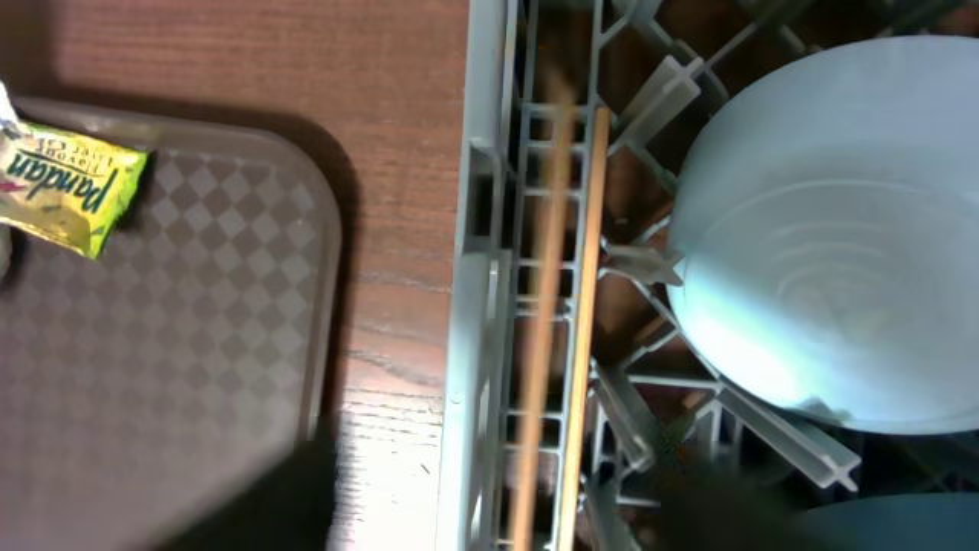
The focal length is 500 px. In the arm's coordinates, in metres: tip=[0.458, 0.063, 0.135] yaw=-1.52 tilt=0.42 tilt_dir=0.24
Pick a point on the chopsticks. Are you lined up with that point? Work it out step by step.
Chopsticks: pixel (543, 306)
Spot straight below the gripper: (504, 366)
Gap right in the image ≈ 0.015 m
Gap up in the image ≈ 0.018 m
Image right, in the arm's axes = (cos(yaw), sin(yaw)) = (cos(-1.52), sin(-1.52)) = (0.051, -0.999)
Image up, in the arm's axes = (-sin(yaw), cos(yaw)) = (0.999, 0.051)
Move = gap right × image right + gap up × image up = 0.015 × (0.051, -0.999) + 0.018 × (0.999, 0.051) = (0.019, -0.014) m
New position = tip + move = (0.458, 0.063) + (0.019, -0.014) = (0.477, 0.049) m
Distance to move = √(0.019² + (-0.014)²) = 0.024 m
Lined up (within 0.02 m)? 0.024 ≥ 0.02, so no
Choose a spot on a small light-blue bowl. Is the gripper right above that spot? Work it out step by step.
Small light-blue bowl: pixel (828, 244)
Spot straight below the gripper: (504, 366)
Gap right in the image ≈ 0.084 m
Gap up in the image ≈ 0.043 m
Image right, in the arm's axes = (cos(yaw), sin(yaw)) = (cos(-1.52), sin(-1.52)) = (0.051, -0.999)
Image up, in the arm's axes = (-sin(yaw), cos(yaw)) = (0.999, 0.051)
Move = gap right × image right + gap up × image up = 0.084 × (0.051, -0.999) + 0.043 × (0.999, 0.051) = (0.047, -0.082) m
New position = tip + move = (0.458, 0.063) + (0.047, -0.082) = (0.505, -0.019) m
Distance to move = √(0.047² + (-0.082)²) = 0.095 m
Lined up (within 0.02 m)? 0.095 ≥ 0.02, so no
